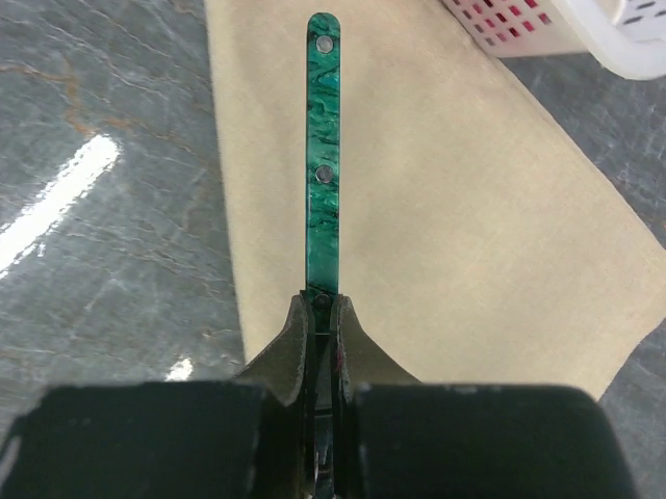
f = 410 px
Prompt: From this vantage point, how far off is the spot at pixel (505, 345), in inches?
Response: It's 11.4 inches away.

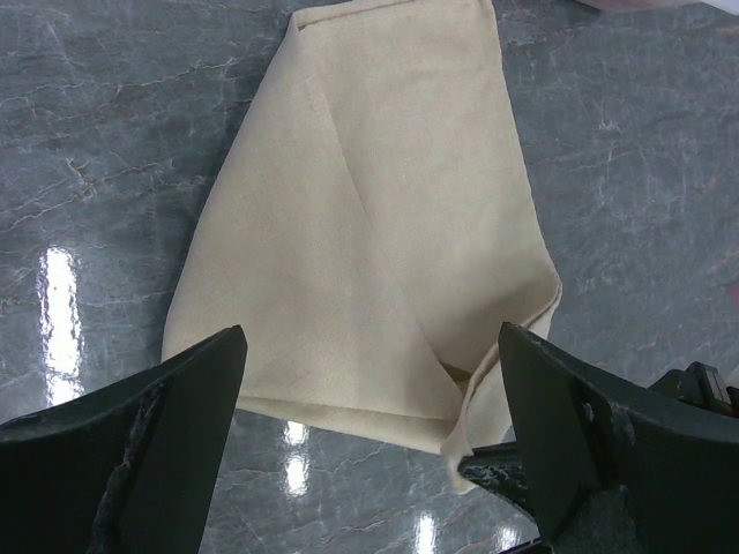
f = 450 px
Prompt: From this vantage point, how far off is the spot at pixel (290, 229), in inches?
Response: It's 11.5 inches away.

